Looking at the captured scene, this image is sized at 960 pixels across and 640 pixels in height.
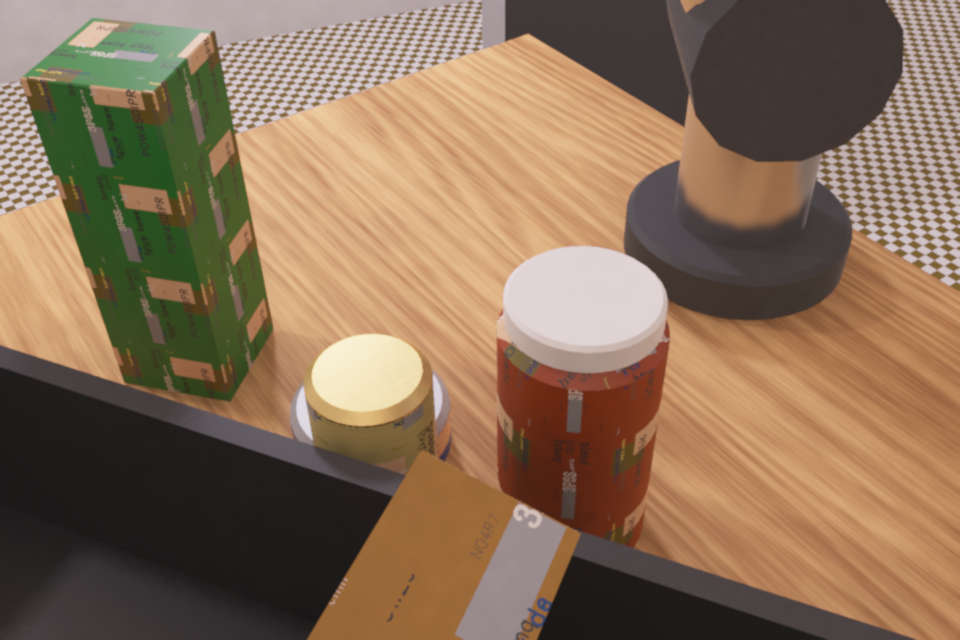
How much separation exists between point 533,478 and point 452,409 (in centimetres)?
13.6

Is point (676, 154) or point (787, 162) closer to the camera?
point (787, 162)

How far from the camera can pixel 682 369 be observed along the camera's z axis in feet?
2.00

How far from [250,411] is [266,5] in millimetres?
2358

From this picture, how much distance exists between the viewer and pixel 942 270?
1997 mm

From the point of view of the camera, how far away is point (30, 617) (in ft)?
1.60

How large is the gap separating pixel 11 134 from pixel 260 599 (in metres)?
2.25

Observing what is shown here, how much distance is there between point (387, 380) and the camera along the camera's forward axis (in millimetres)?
416

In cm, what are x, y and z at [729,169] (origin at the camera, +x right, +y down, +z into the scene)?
(14.7, -8.9, 60.6)

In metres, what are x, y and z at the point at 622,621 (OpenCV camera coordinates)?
(0.053, 0.112, 0.382)

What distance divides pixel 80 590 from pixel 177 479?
0.330 feet

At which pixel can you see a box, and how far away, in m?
(156, 200), 0.504 m

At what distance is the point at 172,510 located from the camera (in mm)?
467

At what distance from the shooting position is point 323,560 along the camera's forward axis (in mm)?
441

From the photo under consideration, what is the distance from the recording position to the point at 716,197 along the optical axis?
0.62 metres

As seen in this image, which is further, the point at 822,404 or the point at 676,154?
the point at 676,154

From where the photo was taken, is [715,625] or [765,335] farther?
[765,335]

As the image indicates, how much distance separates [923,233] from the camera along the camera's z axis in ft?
6.84
